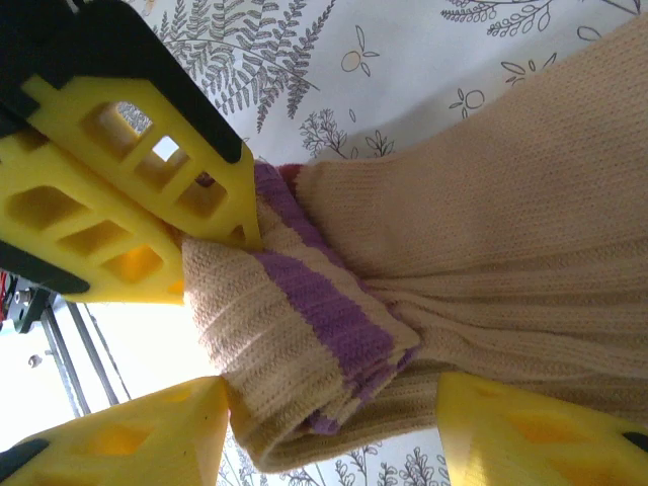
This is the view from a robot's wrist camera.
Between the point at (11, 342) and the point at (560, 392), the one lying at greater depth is the point at (11, 342).
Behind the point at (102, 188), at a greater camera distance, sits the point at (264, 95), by 10 cm.
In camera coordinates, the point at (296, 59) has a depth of 16 cm.
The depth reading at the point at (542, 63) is 11 cm.
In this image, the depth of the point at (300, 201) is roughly 13 cm.
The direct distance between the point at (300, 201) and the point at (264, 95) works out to 7 cm.
